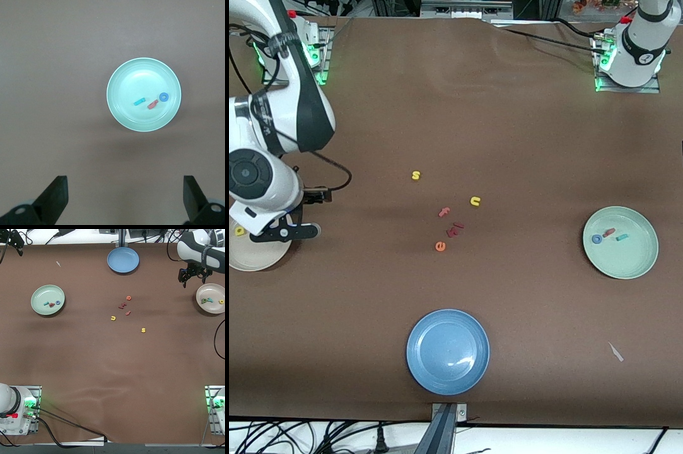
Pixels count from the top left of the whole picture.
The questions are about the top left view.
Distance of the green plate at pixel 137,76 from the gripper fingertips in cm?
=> 39.3
